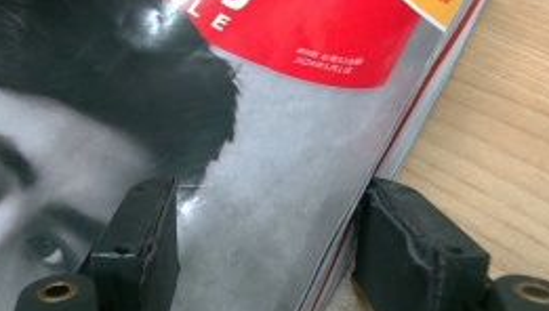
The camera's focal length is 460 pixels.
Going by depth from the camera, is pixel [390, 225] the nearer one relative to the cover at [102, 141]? Yes
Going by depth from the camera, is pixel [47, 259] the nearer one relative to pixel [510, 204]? Yes
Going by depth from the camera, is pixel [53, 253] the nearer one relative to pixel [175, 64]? Yes
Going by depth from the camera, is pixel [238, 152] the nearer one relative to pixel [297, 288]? No
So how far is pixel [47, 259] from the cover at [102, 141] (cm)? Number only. 3.3
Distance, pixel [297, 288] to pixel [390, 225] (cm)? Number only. 2.4
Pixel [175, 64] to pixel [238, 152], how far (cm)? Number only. 3.4
